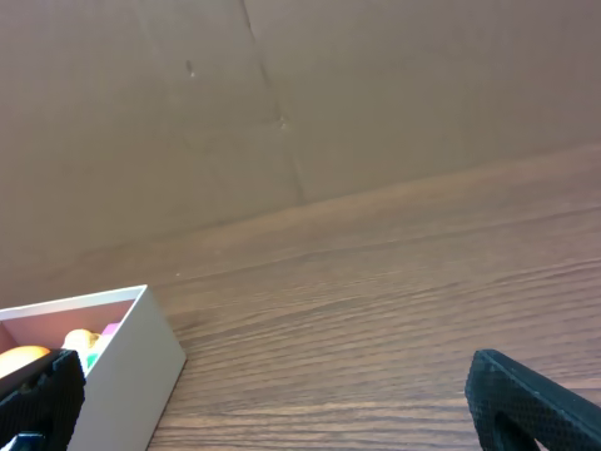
Along the viewing direction, how far away is the container seen at column 143, row 357 in cm? Roughly is fine.
Answer: 32
what depth is the spot at column 58, row 54 at
Give it in cm. Roughly is fine.
Answer: 55
distance the spot at column 63, row 390 and the container seen at column 143, row 357
Give it in cm. Roughly is fine.
Answer: 26
depth of the spot at column 63, row 390
Give it in cm. Roughly is fine.
Answer: 8
Can you tell if the spot at column 458, row 234 is closer to the camera than the spot at column 386, row 421? Write 1 for yes and 0 for no.
Answer: 0
